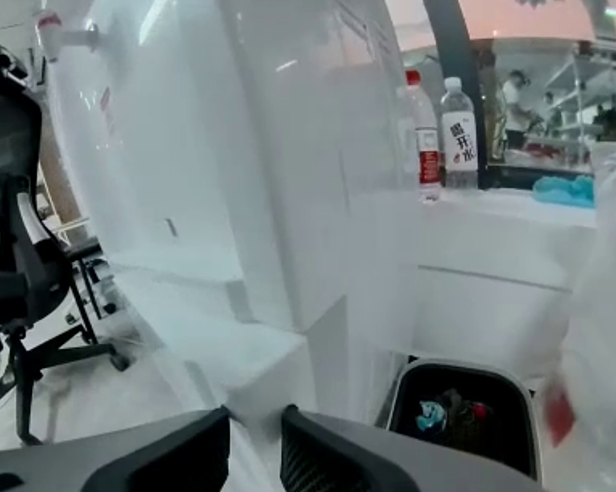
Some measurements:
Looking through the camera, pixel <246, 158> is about 7.8 centimetres away.
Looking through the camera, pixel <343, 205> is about 13.3 centimetres away.
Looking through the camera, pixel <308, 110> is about 11.3 centimetres away.
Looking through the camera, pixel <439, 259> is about 38.9 centimetres away.
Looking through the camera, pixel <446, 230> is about 37.8 centimetres away.
